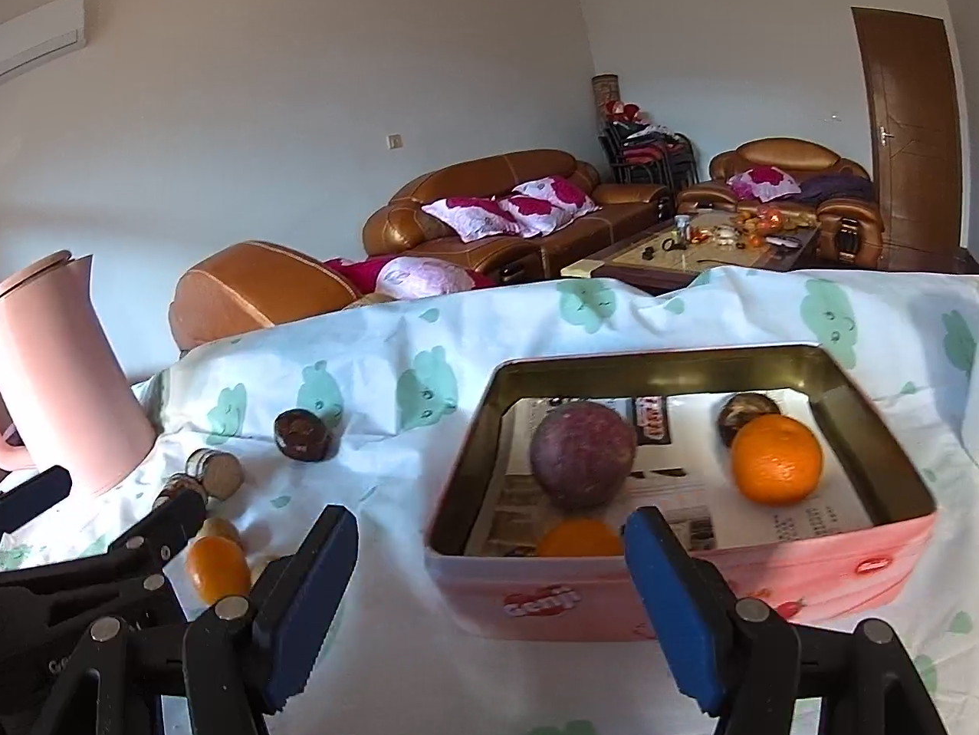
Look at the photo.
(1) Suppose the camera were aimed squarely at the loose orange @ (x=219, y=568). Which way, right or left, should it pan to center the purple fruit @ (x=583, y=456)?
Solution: right
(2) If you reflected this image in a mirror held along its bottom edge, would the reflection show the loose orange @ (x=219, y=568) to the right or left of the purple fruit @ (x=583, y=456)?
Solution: left
